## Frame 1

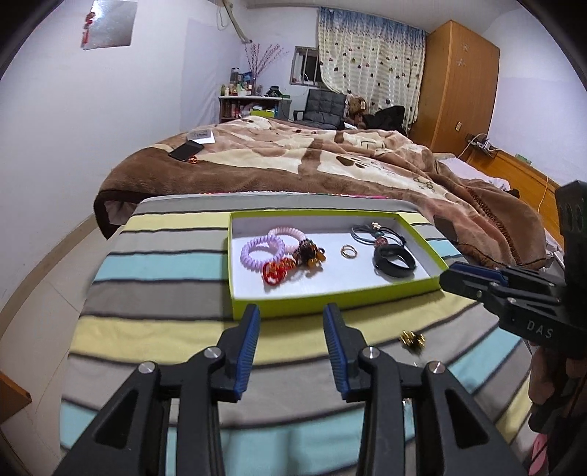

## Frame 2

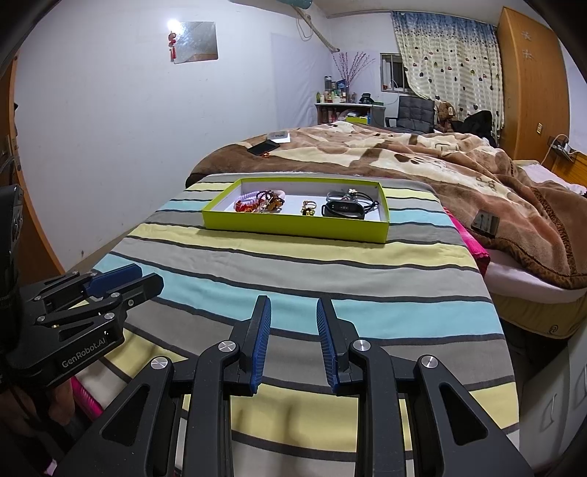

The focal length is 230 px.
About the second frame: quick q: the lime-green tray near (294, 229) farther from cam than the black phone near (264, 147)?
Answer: No
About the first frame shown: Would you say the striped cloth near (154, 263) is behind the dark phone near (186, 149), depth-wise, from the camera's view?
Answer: No
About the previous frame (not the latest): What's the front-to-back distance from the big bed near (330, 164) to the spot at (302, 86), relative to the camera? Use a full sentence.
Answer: The difference in camera distance, the spot at (302, 86) minus the big bed near (330, 164), is 1338 millimetres.
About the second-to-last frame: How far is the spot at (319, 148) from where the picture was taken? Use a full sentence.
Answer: The range from the camera to the spot at (319, 148) is 962 millimetres.
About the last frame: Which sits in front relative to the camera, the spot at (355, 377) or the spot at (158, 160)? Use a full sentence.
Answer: Of the spot at (355, 377) and the spot at (158, 160), the camera is closer to the spot at (355, 377).
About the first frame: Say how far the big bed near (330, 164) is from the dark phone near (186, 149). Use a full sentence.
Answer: A string stretched from the big bed near (330, 164) to the dark phone near (186, 149) would measure 565 millimetres.
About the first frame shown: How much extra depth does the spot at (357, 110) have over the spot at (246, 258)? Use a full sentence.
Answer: The depth of the spot at (357, 110) minus the depth of the spot at (246, 258) comes out to 1778 millimetres.
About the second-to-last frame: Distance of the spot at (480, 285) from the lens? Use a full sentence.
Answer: The z-distance from the camera to the spot at (480, 285) is 122 millimetres.
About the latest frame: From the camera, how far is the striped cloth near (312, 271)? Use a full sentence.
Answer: The striped cloth near (312, 271) appears at a camera distance of 256 millimetres.
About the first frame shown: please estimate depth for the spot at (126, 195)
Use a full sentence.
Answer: As far as I can tell, the spot at (126, 195) is 572 millimetres from the camera.
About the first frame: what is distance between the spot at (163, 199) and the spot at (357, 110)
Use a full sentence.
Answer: A straight line from the spot at (163, 199) to the spot at (357, 110) would be 2419 millimetres long.
